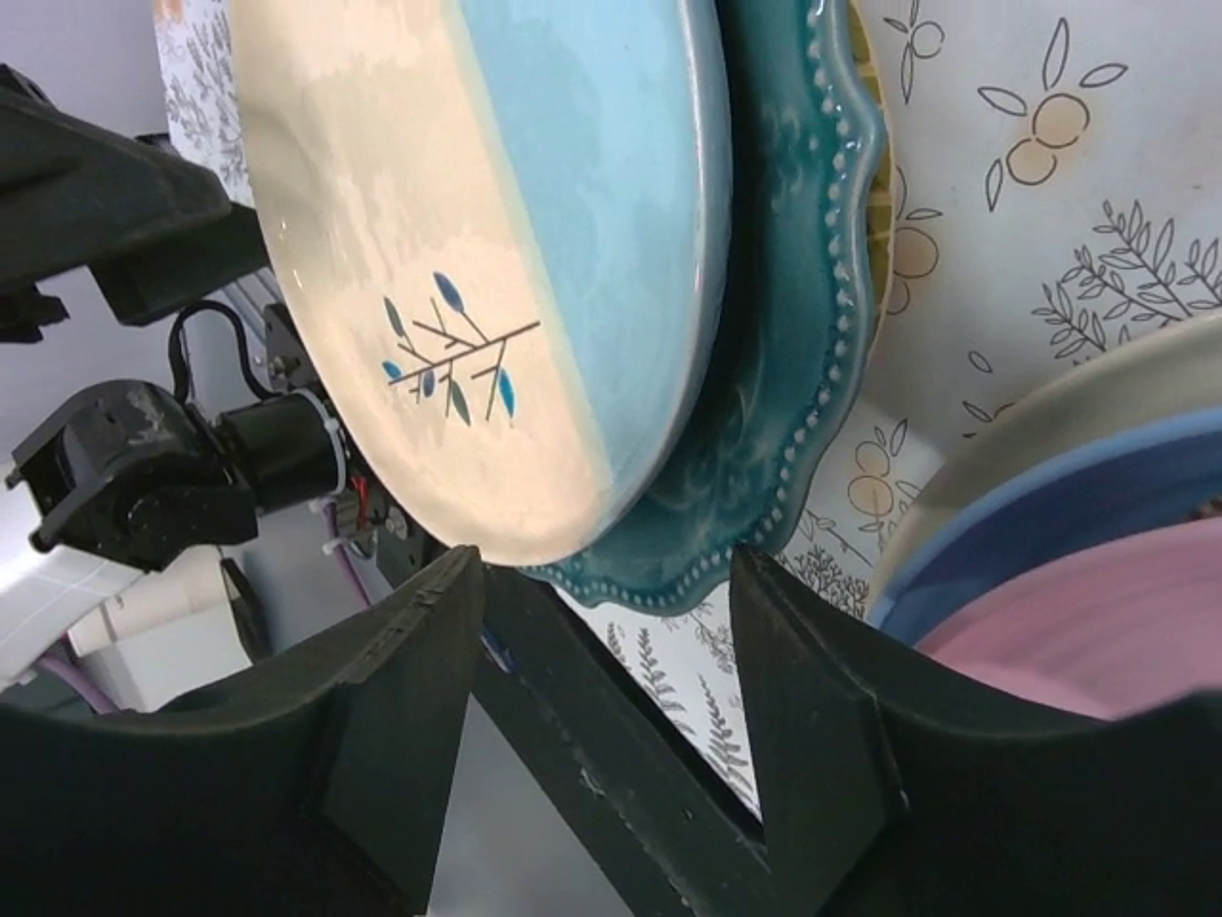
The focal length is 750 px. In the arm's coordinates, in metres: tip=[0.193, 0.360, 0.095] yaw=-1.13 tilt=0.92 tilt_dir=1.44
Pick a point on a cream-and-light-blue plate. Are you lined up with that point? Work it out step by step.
Cream-and-light-blue plate: at (489, 180)
Spot straight below the gripper: (708, 514)
Error right in the picture: about -0.059 m
Error up in the picture: about 0.069 m
Picture right, in the arm's axes = (cos(yaw), sin(yaw)) = (cos(-1.13), sin(-1.13)) = (0.427, -0.904)
Picture up, in the arm's axes = (-sin(yaw), cos(yaw)) = (0.904, 0.427)
Move = error right * picture right + error up * picture up = -0.059 * (0.427, -0.904) + 0.069 * (0.904, 0.427) = (0.037, 0.083) m
Target = tip + move = (0.193, 0.360) + (0.037, 0.083) = (0.230, 0.443) m
Distance to move = sqrt(0.037^2 + 0.083^2) = 0.091 m
Lined up (within 0.02 m)? 0.091 >= 0.02, so no
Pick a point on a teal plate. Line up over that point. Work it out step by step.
Teal plate: at (783, 381)
Spot straight below the gripper: (708, 514)
Error right in the picture: about 0.017 m
Error up in the picture: about 0.035 m
Picture right, in the arm's axes = (cos(yaw), sin(yaw)) = (cos(-1.13), sin(-1.13)) = (0.427, -0.904)
Picture up, in the arm's axes = (-sin(yaw), cos(yaw)) = (0.904, 0.427)
Move = error right * picture right + error up * picture up = 0.017 * (0.427, -0.904) + 0.035 * (0.904, 0.427) = (0.039, 0.000) m
Target = tip + move = (0.193, 0.360) + (0.039, 0.000) = (0.232, 0.360) m
Distance to move = sqrt(0.039^2 + 0.000^2) = 0.039 m
Lined up to begin with (within 0.02 m)? 0.039 >= 0.02, so no
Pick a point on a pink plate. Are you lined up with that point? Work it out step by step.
Pink plate: at (1110, 631)
Spot straight below the gripper: (708, 514)
Error right in the picture: about 0.077 m
Error up in the picture: about 0.007 m, after correcting for the viewing angle (in raw pixels, the point is below the landing spot)
Picture right, in the arm's axes = (cos(yaw), sin(yaw)) = (cos(-1.13), sin(-1.13)) = (0.427, -0.904)
Picture up, in the arm's axes = (-sin(yaw), cos(yaw)) = (0.904, 0.427)
Move = error right * picture right + error up * picture up = 0.077 * (0.427, -0.904) + 0.007 * (0.904, 0.427) = (0.039, -0.067) m
Target = tip + move = (0.193, 0.360) + (0.039, -0.067) = (0.232, 0.293) m
Distance to move = sqrt(0.039^2 + (-0.067)^2) = 0.078 m
Lined up (within 0.02 m)? 0.078 >= 0.02, so no
